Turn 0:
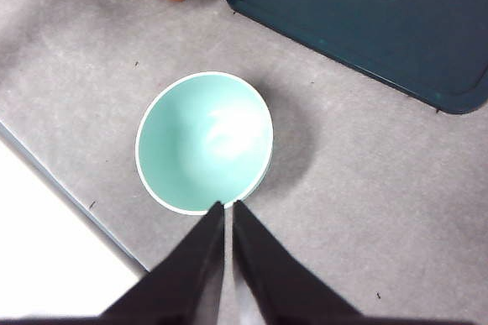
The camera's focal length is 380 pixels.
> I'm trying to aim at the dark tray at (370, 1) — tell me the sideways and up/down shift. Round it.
right by 13 centimeters, then up by 5 centimeters
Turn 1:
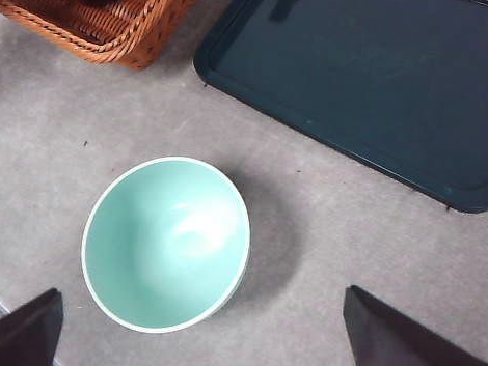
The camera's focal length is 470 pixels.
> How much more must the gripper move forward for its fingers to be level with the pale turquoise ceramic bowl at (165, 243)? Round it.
22 centimeters
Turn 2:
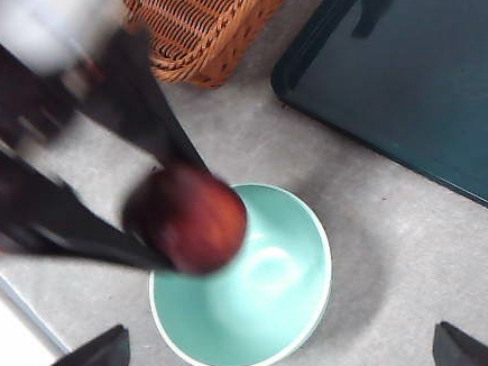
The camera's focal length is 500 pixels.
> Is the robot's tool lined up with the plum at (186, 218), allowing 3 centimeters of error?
no
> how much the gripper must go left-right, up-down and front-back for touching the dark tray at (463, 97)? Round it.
right by 13 centimeters, then up by 2 centimeters, then forward by 26 centimeters
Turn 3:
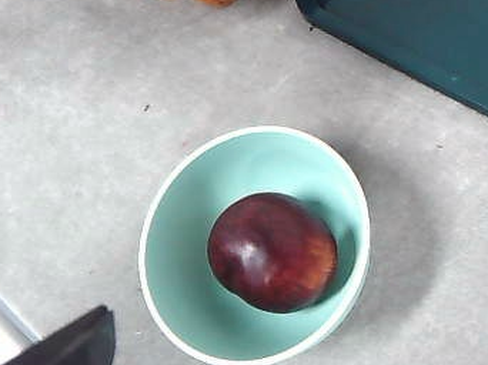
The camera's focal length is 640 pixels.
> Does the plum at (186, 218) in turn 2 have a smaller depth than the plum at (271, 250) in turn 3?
yes
